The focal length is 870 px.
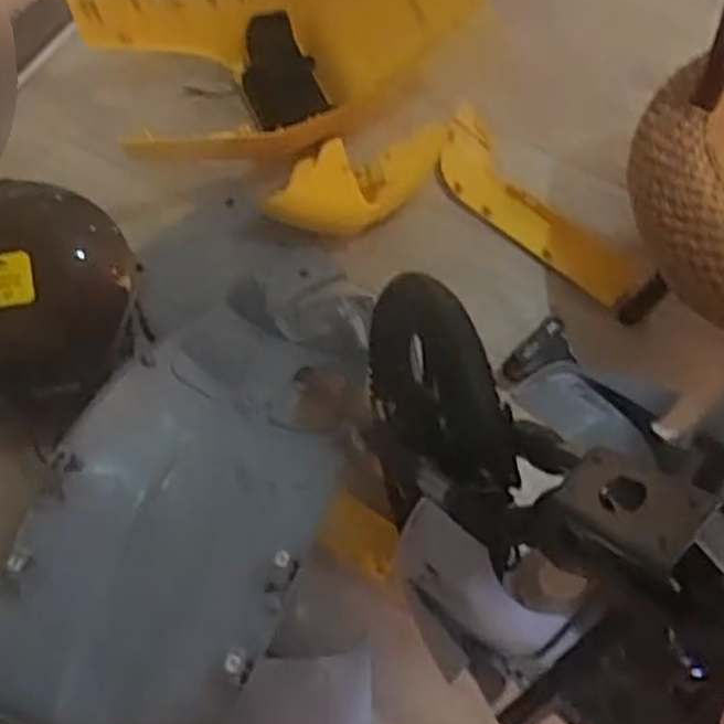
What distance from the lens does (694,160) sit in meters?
1.11

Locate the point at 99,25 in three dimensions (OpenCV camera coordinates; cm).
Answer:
(-41.1, -52.6, 131.3)

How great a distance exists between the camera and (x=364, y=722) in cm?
108.3

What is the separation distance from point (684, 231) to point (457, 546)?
607mm

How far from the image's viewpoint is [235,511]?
3.503ft

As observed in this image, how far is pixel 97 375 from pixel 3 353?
0.12m

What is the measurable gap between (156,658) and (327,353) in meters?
0.49

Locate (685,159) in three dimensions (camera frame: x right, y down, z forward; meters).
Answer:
(0.426, -0.266, 1.118)

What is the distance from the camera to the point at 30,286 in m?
1.06

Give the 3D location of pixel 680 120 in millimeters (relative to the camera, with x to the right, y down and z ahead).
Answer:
(428, -324, 1140)

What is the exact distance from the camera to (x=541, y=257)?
142.8cm

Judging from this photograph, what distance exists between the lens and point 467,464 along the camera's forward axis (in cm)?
105.2

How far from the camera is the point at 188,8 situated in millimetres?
1327

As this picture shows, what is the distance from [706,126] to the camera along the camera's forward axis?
1.13 meters

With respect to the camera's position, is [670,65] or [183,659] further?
[670,65]

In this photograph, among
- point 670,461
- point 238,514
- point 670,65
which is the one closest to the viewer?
point 670,461

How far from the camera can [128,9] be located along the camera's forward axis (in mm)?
1305

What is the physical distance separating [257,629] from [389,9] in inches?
41.32

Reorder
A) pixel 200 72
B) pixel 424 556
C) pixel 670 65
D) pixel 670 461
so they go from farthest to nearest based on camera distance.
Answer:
pixel 670 65, pixel 200 72, pixel 670 461, pixel 424 556

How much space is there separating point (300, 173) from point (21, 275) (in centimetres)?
42.6

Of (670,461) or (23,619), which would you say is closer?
(670,461)

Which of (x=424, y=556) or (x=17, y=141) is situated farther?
(x=17, y=141)

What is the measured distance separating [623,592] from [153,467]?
60.2 cm
